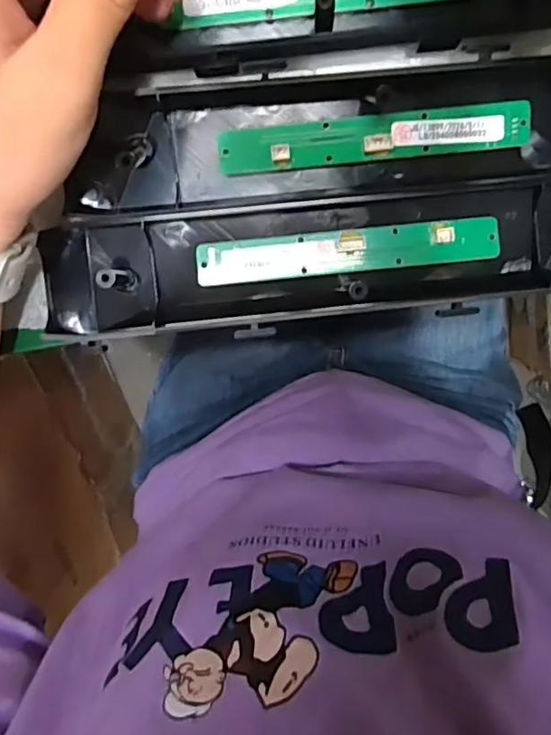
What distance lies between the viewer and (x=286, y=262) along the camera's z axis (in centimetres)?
25.4

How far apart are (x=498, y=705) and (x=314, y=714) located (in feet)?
0.212

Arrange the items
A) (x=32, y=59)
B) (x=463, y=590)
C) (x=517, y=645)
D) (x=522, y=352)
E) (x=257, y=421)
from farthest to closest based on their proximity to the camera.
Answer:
1. (x=522, y=352)
2. (x=257, y=421)
3. (x=463, y=590)
4. (x=517, y=645)
5. (x=32, y=59)

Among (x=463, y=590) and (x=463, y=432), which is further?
(x=463, y=432)

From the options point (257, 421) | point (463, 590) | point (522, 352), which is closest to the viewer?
point (463, 590)

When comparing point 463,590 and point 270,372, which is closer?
point 463,590

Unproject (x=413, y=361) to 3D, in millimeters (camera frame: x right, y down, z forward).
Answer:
(116, -6, 459)

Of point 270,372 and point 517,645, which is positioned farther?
point 270,372

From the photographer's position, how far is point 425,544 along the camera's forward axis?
27.8 centimetres

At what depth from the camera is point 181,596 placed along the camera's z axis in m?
0.276

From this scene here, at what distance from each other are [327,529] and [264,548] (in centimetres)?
3.4

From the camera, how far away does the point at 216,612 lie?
0.261 metres

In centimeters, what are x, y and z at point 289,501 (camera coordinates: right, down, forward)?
(1.0, 7.4, 32.8)

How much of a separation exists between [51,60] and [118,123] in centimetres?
9.3

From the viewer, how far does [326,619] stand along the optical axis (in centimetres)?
24.6

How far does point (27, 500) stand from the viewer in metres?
0.695

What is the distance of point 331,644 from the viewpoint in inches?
9.20

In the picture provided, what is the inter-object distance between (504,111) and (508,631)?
0.706ft

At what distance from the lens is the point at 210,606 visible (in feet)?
0.867

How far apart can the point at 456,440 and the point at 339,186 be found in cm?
23.4

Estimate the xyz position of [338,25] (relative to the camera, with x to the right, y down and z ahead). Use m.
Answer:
(0.028, -0.149, 0.228)

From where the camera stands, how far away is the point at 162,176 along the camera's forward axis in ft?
0.819

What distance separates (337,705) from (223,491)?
0.164 m
